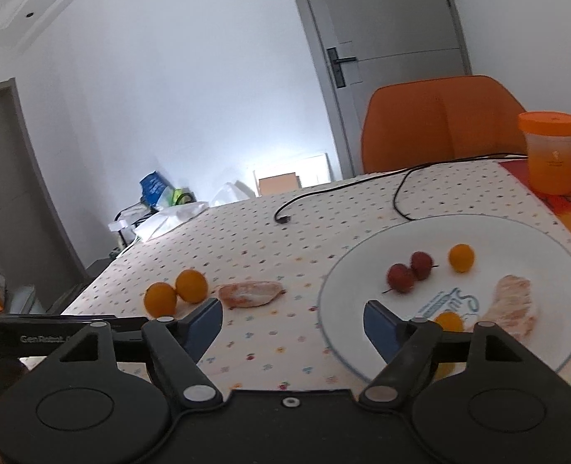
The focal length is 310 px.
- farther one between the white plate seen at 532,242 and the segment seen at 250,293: The segment
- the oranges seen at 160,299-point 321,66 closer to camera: The oranges seen at 160,299
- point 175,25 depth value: 60 inches
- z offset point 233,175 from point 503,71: 37 inches
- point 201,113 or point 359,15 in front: Point 359,15
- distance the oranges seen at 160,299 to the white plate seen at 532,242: 14 inches
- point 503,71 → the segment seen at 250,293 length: 57 inches
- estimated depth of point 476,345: 3 inches
